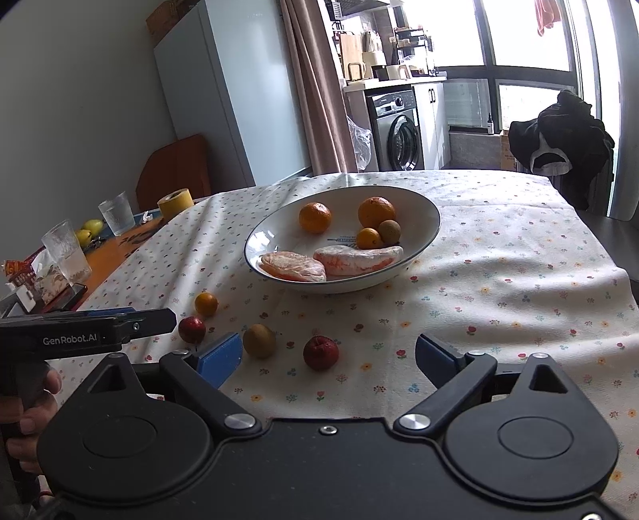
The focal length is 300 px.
Down or up in the picture: which way must the bowl at (280, 232) go to end up at the black garment at (562, 134)? -> up
In the image, should the brown fruit at (258, 340) move up or down to reach the yellow tape roll? -> up
With respect to the bowl at (280, 232), what is the relative position of the red fruit at (320, 351) along the camera's left/right, up/down and forward/back axes? -> 2.1 inches right; 3.9 inches down; 6.2 inches back
The yellow tape roll is fixed. To meet it, should the red fruit at (320, 351) go farther from the camera or closer to the camera? Reply with one of those two words. -> farther
Keeping the camera still, which direction would the yellow tape roll have to move to be centred left-to-right in the image? Answer left or right. -> right
Where is the black garment at (562, 134) relative to the brown fruit at (258, 340) in the image, left or right? -> right
